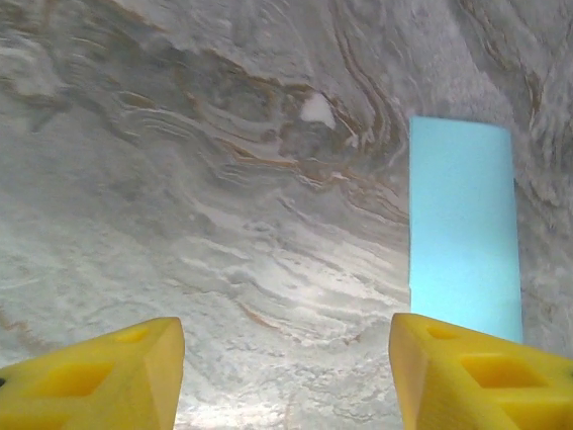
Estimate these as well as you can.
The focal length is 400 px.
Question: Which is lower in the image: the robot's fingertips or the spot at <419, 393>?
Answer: The spot at <419, 393> is lower in the image.

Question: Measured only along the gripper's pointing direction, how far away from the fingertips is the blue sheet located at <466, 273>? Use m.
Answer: About 0.141 meters.

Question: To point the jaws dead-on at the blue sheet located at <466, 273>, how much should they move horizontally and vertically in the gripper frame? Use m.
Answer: Move 0.120 meters right and 0.090 meters down.

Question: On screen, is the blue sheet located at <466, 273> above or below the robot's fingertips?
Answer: The blue sheet located at <466, 273> appears above the robot's fingertips in the image.

